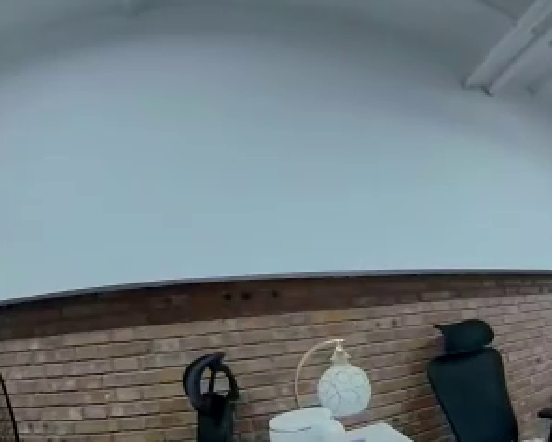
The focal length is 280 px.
Check: the spot at 284,232 nearer than 1500 mm to camera? Reply YES or NO.
YES
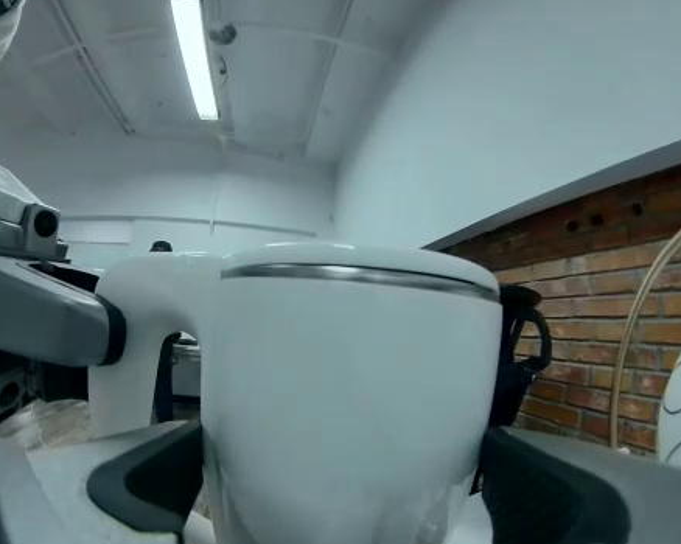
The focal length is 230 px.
Check: the spot at 373,285 nearer than 30 mm to camera? Reply YES or NO.
NO
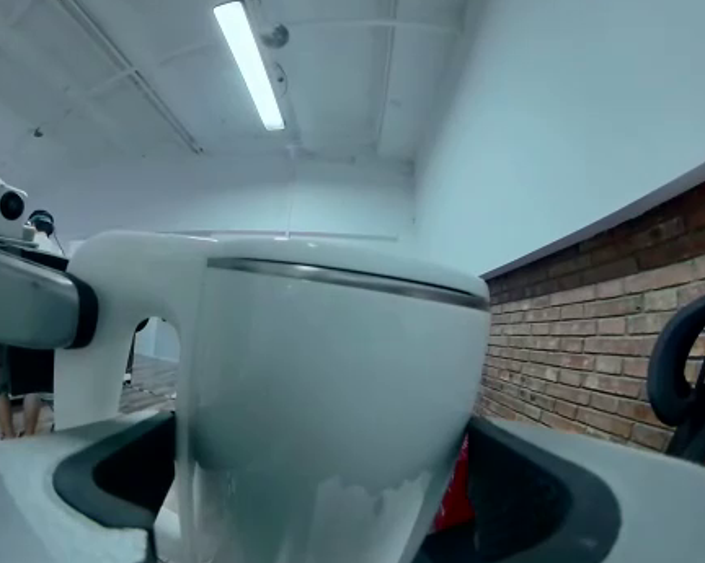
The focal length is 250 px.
Check: the spot at 477,211 nearer than 1000 mm to camera? Reply YES or NO.
NO
